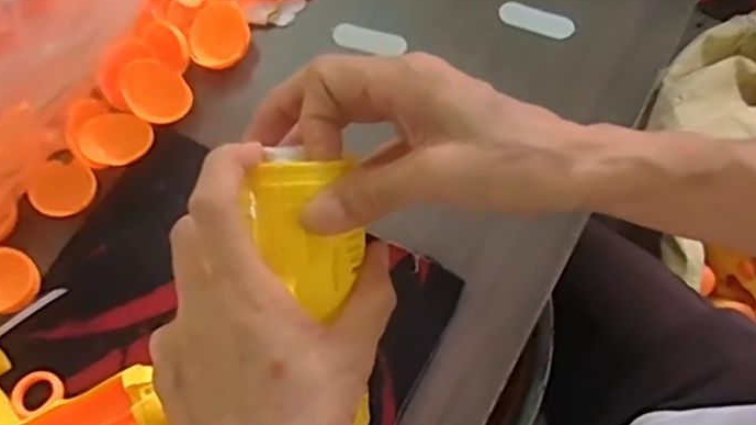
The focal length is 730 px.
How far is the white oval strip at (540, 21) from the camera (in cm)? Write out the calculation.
Edge pixels: (498, 10), (574, 33)
Physical size ≈ 5.4 cm
Apparent size = sqrt((574 - 498)^2 + (33 - 10)^2) = 79 px
Depth = focal length * physical size / apparent size = 730 * 5.4 / 79 = 49.9 cm
